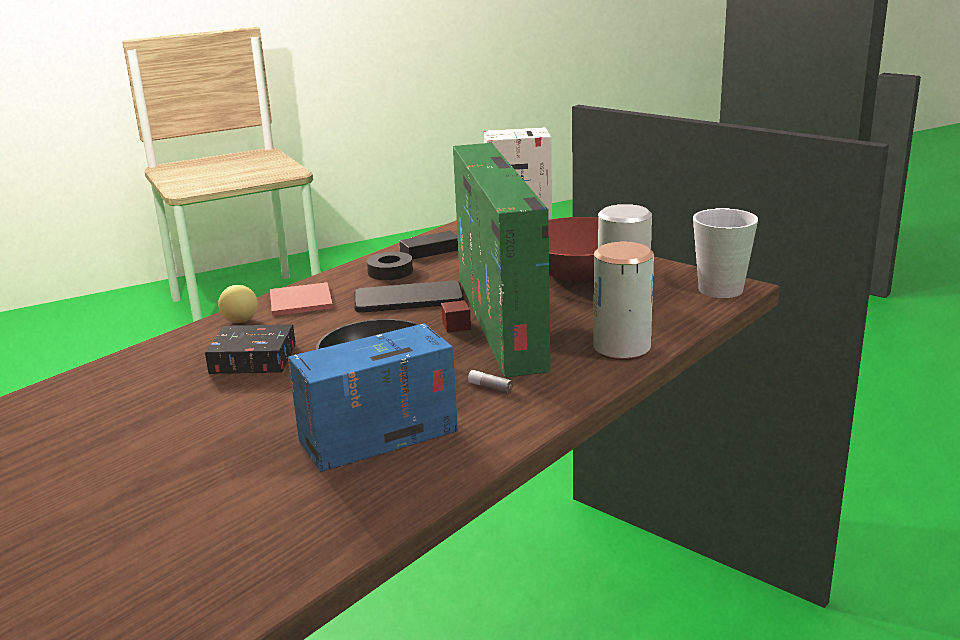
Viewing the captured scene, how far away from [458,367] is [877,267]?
2.318 m

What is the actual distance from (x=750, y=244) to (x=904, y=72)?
4112 millimetres

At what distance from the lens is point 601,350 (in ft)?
3.667

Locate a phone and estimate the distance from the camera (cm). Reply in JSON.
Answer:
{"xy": [407, 296], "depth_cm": 129.1}

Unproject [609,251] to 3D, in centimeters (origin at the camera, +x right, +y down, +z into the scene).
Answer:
(14.4, -7.6, 108.9)

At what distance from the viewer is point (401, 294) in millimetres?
1299

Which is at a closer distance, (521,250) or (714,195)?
(521,250)

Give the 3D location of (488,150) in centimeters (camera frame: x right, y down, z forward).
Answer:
(1.1, -21.6, 124.7)

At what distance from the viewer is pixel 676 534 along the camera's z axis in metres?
1.970

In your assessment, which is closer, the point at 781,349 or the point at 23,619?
the point at 23,619

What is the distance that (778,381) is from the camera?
1.694m

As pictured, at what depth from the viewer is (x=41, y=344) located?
3.004m

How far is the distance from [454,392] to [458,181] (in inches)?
15.35

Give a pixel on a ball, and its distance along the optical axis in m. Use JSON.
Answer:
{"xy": [238, 304], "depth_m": 1.225}

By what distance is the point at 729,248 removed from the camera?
1.228 metres

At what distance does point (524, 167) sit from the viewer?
4.662ft

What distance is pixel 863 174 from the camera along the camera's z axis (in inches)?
58.11

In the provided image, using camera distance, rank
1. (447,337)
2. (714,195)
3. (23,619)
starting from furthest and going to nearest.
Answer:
(714,195), (447,337), (23,619)

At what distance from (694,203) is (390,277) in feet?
1.985
